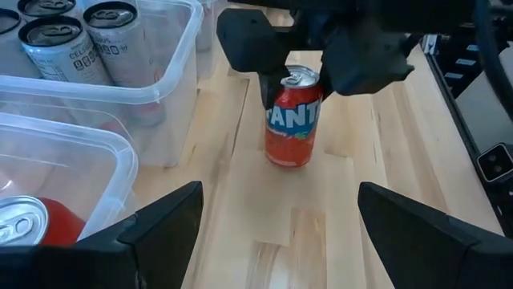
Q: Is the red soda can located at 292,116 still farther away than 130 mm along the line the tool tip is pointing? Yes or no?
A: yes
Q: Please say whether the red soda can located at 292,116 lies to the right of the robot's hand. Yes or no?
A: yes
